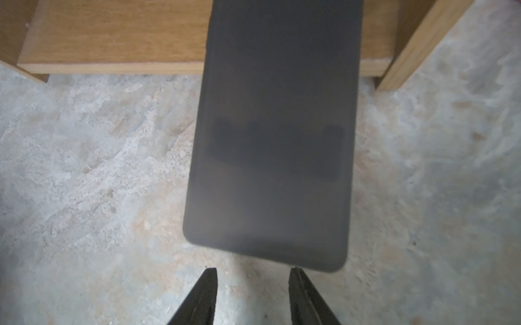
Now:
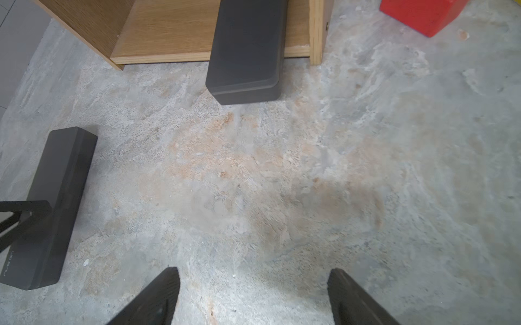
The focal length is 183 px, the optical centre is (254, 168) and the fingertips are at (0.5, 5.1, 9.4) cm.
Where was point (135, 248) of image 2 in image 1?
out of view
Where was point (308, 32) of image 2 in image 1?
[394, 35]
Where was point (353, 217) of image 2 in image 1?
out of view
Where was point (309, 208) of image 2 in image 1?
out of view
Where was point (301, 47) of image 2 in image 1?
[373, 62]
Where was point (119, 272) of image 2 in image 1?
out of view
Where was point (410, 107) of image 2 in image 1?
out of view
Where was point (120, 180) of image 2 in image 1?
[56, 282]
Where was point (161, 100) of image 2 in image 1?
[113, 139]
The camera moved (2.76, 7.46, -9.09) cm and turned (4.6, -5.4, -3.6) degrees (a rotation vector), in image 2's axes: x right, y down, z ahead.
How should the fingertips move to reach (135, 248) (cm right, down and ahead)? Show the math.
In image 1: out of view, so can't triangulate
Depth ≈ 21.1 cm
Right of the camera ≈ -13.7 cm
Down from the camera ≈ 8.6 cm
Offset = (right, down, depth) - fingertips = (-13.7, 8.6, 21.1) - (0.5, 5.1, 9.4) = (-14.2, 3.5, 11.7) cm
Would closing now pinch that exact spot? no
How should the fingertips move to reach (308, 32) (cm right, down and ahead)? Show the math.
In image 1: (394, 35)
Lens distortion: small
With the camera's turn undone = (394, 35) rotated by (-4.6, 5.4, 3.6) degrees = (423, 56)
Parallax in x = 423 - 308 = 115 px
Pixels from centre = 423 - 254 = 169 px
Depth = (focal length * move right - pixels from centre * move ahead) / parallax = (183 * 2.76 - 169 * (-9.09)) / 115 = (505.08 - (-1536.21)) / 115 = 2041.29 / 115 = 17.8 cm
Right of the camera ≈ 5.3 cm
Down from the camera ≈ -12.5 cm
Offset = (right, down, depth) - fingertips = (5.3, -12.5, 17.8) - (0.5, 5.1, 9.4) = (4.8, -17.6, 8.4) cm
Would closing now pinch that exact spot? no
